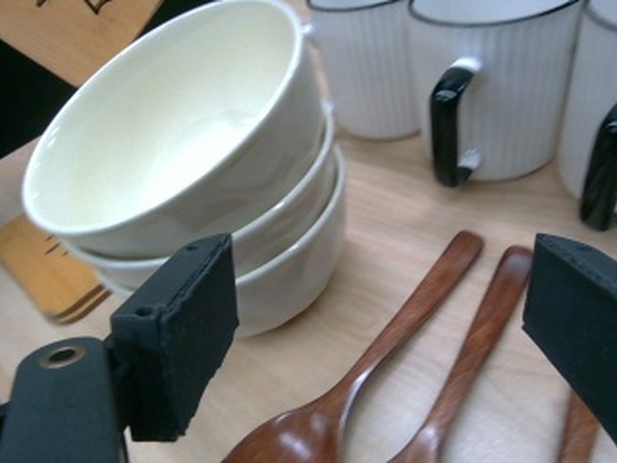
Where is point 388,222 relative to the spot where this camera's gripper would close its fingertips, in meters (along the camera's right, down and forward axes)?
(0.029, -0.012, 0.133)

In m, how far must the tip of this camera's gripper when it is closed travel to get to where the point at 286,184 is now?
0.050

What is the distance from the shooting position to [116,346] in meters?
0.069

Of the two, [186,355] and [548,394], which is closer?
[186,355]

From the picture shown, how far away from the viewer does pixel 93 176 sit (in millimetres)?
200

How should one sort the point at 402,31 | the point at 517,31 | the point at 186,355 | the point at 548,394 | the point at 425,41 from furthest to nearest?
the point at 402,31 > the point at 425,41 > the point at 517,31 > the point at 548,394 > the point at 186,355

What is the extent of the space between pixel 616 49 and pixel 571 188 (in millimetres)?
78

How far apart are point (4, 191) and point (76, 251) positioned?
12.64 inches

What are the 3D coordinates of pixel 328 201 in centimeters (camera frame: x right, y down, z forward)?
(0.9, -1.2, 17.1)

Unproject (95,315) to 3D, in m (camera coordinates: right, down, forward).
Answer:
(-0.124, 0.049, 0.257)

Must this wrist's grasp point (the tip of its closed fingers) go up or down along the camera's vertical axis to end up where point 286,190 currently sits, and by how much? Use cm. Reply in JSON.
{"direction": "up", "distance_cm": 2.1}

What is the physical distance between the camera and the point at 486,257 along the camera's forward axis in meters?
0.207

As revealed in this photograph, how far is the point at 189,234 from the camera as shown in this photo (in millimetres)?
138

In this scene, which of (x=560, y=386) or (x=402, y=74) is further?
(x=402, y=74)

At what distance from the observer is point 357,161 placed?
29.4 cm

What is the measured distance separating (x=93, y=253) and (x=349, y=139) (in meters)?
0.211

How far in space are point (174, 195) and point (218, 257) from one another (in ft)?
0.144

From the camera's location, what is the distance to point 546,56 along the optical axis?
0.601ft

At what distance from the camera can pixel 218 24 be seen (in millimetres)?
189

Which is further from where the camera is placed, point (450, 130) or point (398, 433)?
point (450, 130)

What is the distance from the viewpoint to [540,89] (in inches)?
7.67

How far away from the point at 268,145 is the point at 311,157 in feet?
0.081

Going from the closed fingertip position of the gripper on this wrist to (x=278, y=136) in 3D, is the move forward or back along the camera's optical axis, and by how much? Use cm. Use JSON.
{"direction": "forward", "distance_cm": 2.3}

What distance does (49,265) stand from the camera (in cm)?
29.2

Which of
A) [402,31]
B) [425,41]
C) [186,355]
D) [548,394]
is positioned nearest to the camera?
[186,355]

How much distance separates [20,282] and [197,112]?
0.575ft

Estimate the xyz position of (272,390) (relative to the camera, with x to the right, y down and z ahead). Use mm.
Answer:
(-16, 72, 191)
